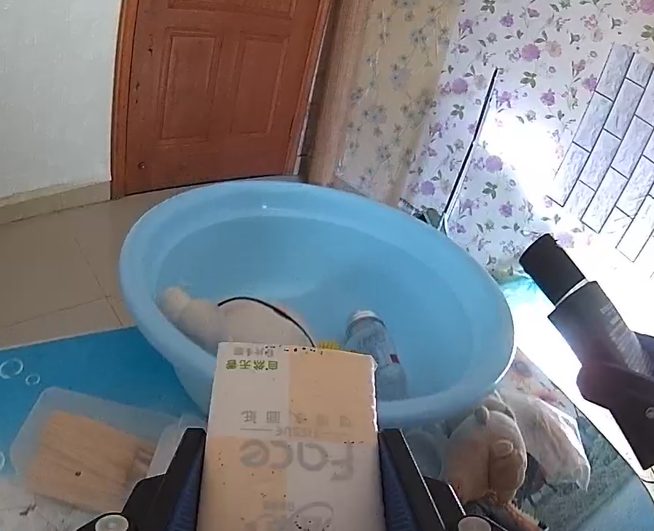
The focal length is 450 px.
Find the real distance, not the image one, between pixel x=145, y=321 and the brown plush bear at x=495, y=446. (Unit: cm)
Not visible? Then just say none.
19.1
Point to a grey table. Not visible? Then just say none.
none
Relative to the camera, is pixel x=171, y=22 farther off than the tissue pack at x=291, y=457? Not visible? Then just say none.
Yes
What's the spatial distance between pixel x=64, y=327 and pixel x=349, y=473? (Unit: cm)
112.2
